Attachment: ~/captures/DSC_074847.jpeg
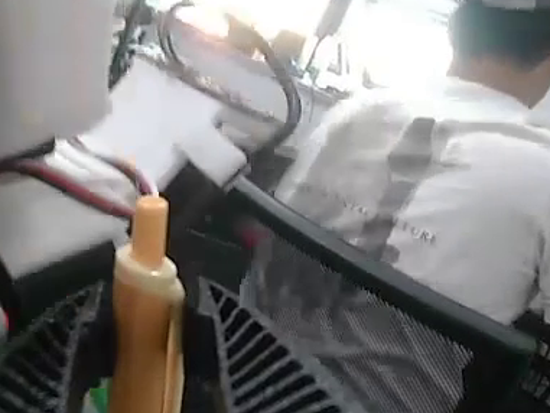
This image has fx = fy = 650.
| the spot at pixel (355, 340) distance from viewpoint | 26.3 in. |
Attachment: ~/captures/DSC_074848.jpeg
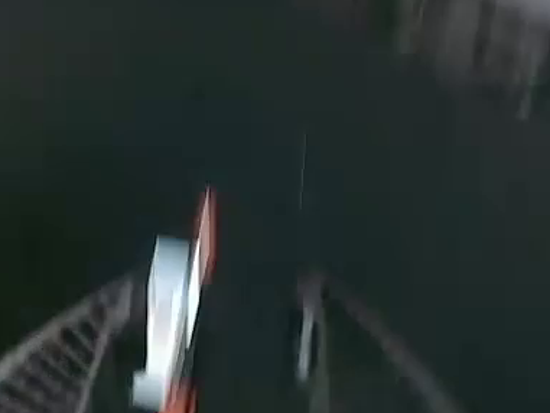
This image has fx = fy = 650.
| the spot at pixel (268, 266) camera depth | 14.1 in. |
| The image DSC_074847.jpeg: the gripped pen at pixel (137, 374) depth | 5.1 in. |
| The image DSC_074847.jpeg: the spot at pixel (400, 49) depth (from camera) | 109.4 in. |
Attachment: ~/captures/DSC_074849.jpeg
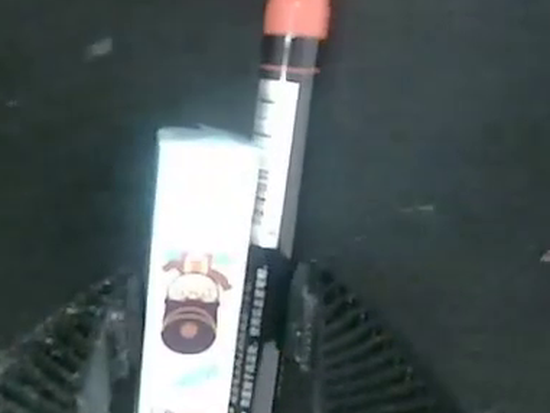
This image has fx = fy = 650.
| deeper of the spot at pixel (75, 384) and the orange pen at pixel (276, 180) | The orange pen at pixel (276, 180). |
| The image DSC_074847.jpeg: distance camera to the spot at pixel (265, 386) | 4.0 in. |
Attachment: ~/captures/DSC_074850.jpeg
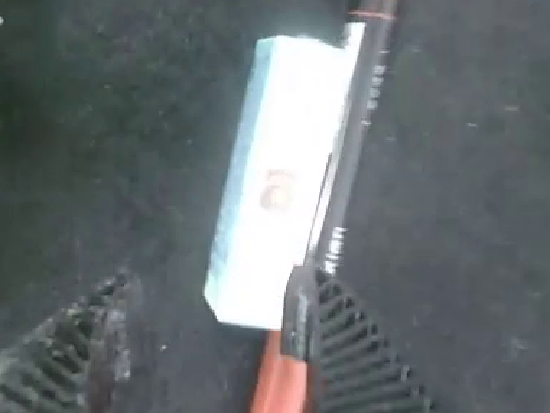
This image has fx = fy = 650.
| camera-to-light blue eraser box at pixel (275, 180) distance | 5.5 in. |
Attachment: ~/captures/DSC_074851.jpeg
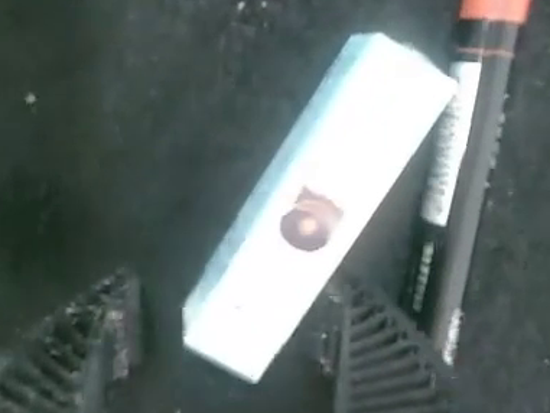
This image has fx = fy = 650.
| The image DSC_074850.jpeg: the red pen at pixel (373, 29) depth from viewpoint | 5.7 in. |
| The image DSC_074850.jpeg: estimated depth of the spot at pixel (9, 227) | 5.7 in. |
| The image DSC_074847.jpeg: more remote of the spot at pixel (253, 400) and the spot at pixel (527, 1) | The spot at pixel (527, 1). |
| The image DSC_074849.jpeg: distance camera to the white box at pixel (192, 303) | 4.3 in. |
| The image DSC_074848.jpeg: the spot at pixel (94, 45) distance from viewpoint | 15.6 in. |
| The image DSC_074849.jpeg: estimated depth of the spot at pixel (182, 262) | 4.2 in. |
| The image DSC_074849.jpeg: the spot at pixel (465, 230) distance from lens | 5.1 in. |
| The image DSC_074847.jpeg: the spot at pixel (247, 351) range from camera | 4.2 in. |
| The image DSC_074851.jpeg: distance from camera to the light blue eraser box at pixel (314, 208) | 4.3 in. |
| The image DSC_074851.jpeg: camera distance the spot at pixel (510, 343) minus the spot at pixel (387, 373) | 1.5 in. |
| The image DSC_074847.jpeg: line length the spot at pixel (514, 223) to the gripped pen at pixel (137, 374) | 25.9 in. |
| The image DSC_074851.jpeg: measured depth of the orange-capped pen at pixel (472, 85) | 4.6 in. |
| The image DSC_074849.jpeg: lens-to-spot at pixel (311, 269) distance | 4.8 in. |
